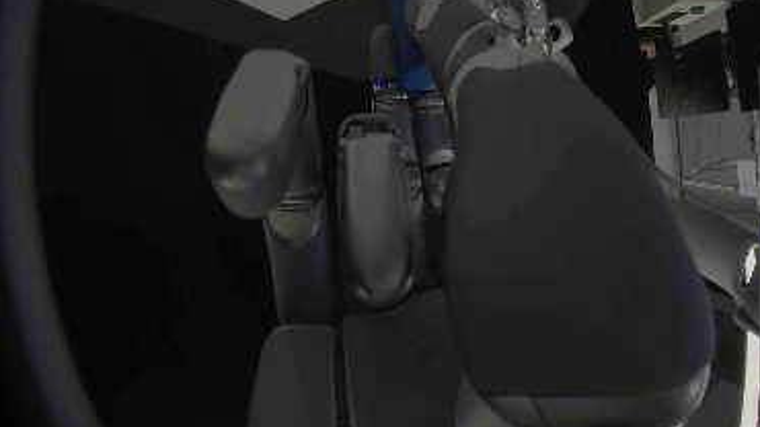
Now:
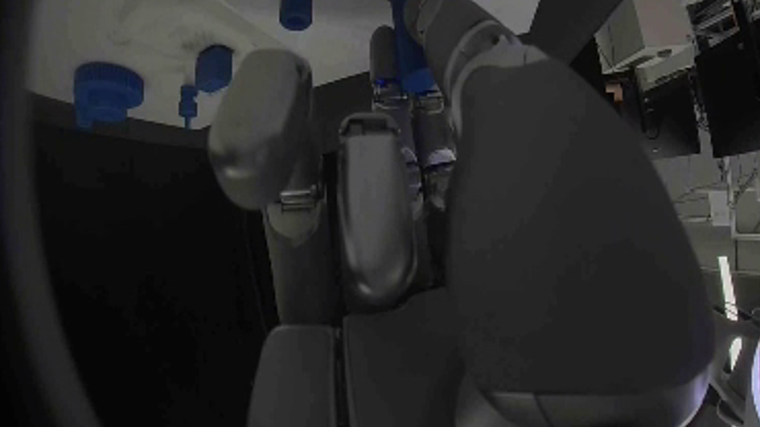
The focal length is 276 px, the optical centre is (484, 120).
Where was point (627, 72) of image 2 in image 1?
[660, 29]
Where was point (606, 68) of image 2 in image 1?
[639, 21]
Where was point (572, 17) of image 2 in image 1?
out of view
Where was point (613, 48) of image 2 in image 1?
out of view
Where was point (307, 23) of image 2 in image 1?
out of view
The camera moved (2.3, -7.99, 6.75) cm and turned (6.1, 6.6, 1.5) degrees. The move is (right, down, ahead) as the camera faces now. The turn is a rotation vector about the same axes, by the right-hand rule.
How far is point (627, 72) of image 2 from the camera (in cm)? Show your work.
Match in image 1: (660, 29)
Lens distortion: too large to triangulate
Depth: about 151.6 cm
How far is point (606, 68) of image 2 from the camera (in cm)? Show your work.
Match in image 1: (639, 21)
Lens distortion: too large to triangulate
Depth: about 143.3 cm
